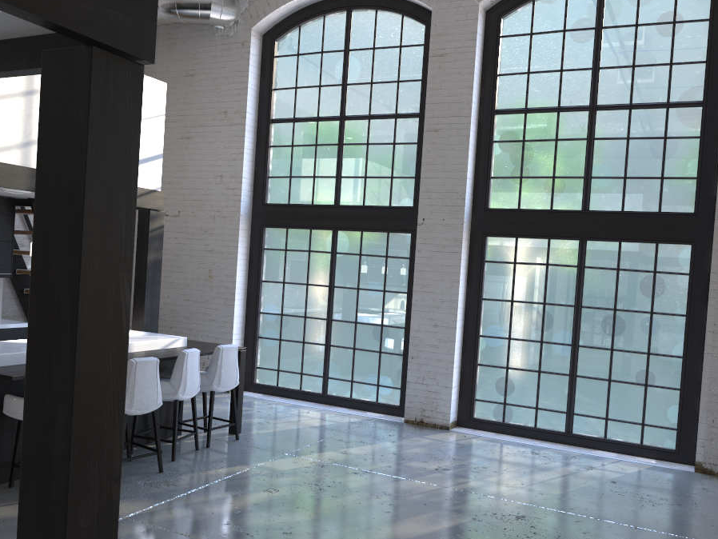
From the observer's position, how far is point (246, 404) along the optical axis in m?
8.57

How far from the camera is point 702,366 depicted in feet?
23.1

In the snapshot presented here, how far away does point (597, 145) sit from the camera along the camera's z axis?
7.61m

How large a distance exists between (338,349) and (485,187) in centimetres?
270

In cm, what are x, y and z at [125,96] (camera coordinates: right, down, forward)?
(-54, -40, 163)

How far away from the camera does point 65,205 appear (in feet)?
5.12

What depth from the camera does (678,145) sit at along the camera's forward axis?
726 centimetres

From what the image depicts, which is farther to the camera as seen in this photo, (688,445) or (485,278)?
(485,278)

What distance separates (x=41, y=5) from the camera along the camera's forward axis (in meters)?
1.40

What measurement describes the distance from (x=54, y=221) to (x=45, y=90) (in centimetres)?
30

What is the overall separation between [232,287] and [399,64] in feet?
11.5

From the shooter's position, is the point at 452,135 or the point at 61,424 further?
the point at 452,135

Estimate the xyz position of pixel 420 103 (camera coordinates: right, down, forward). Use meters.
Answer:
(0.73, -1.96, 8.43)

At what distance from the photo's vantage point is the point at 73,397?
154 cm

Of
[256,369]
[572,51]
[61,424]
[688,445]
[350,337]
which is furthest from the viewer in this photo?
[256,369]

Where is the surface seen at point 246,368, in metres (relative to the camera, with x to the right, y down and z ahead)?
(-1.50, 1.32, 9.44)

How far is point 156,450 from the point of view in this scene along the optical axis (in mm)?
5672

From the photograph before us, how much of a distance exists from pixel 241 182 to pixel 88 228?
25.6 feet

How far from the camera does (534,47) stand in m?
7.93

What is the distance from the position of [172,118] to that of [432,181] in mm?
3939

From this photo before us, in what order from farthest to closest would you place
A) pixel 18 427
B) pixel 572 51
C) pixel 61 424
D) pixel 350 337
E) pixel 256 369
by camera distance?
pixel 256 369 > pixel 350 337 > pixel 572 51 > pixel 18 427 > pixel 61 424

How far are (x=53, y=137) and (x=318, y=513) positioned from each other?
396cm

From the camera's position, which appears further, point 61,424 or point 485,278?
point 485,278
